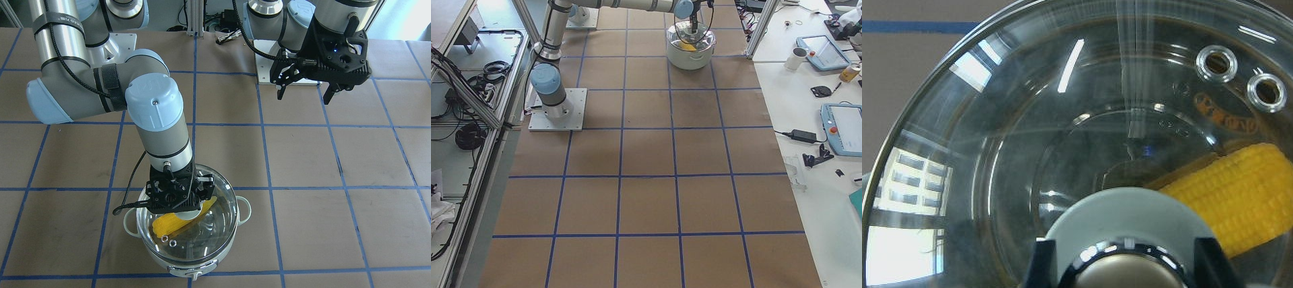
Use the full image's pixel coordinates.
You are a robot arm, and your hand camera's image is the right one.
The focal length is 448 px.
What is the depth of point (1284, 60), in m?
0.22
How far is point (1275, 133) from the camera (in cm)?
24.1
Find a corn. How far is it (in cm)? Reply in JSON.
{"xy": [1243, 190], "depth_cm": 23.0}
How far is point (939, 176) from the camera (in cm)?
24.1
